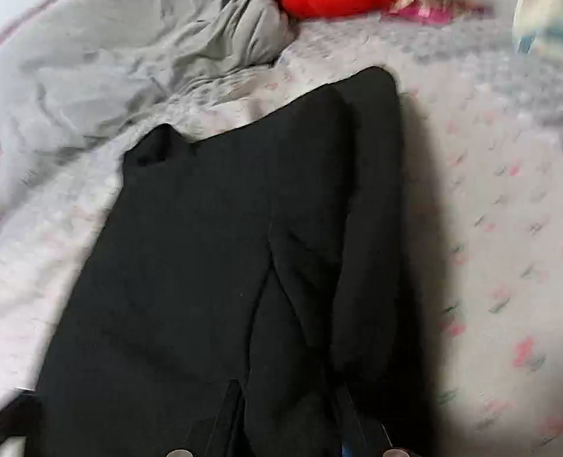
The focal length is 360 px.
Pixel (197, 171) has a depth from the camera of 26.0 centimetres.
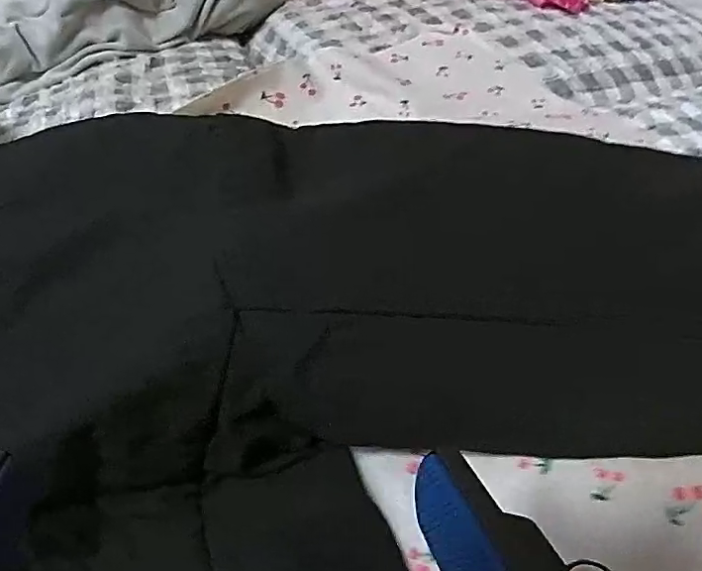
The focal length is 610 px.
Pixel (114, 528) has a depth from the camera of 21.6 centimetres.
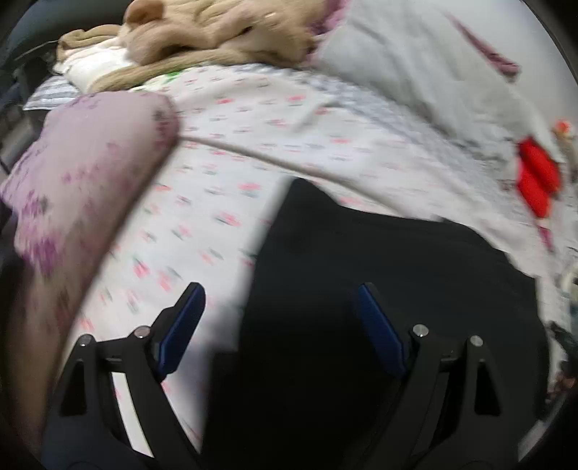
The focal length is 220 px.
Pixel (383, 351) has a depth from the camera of 7.2 centimetres.
